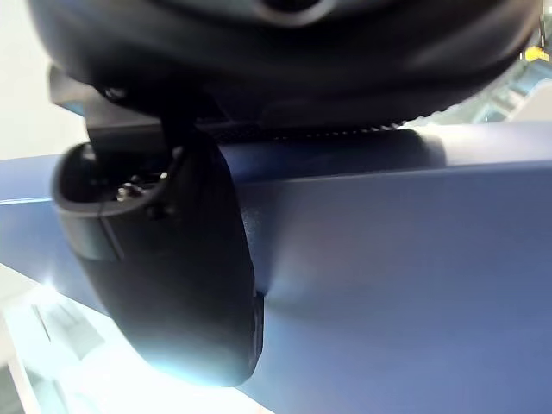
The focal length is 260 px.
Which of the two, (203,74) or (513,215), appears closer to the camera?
(203,74)

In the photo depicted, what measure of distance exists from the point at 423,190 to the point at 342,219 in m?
0.025

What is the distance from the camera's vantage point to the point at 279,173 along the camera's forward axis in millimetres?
78

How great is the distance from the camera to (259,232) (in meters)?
0.086

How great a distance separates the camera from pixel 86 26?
0.039 meters

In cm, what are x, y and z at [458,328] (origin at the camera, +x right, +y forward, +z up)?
(7.1, 10.4, -4.7)

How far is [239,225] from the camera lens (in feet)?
0.225

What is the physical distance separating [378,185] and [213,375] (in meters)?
0.073

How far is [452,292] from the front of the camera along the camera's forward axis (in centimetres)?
9.6

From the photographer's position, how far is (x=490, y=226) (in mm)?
81

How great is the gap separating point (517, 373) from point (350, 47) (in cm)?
15.5

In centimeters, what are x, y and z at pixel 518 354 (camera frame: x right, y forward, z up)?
(10.1, 10.8, -6.1)

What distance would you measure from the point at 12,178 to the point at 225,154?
106 mm

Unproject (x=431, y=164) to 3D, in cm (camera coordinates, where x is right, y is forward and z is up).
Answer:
(4.3, 7.5, 1.3)

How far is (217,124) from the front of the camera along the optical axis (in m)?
0.060

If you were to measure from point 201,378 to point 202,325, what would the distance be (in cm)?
2.1

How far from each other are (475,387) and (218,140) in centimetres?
15.8

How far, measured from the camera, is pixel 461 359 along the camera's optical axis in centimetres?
11.2

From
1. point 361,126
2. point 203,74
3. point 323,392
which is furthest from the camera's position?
point 323,392

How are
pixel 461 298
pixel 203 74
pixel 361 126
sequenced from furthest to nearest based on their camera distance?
1. pixel 461 298
2. pixel 361 126
3. pixel 203 74

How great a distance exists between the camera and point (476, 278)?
0.092 meters

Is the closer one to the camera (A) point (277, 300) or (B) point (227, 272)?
(B) point (227, 272)

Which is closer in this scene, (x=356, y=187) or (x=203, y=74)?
(x=203, y=74)
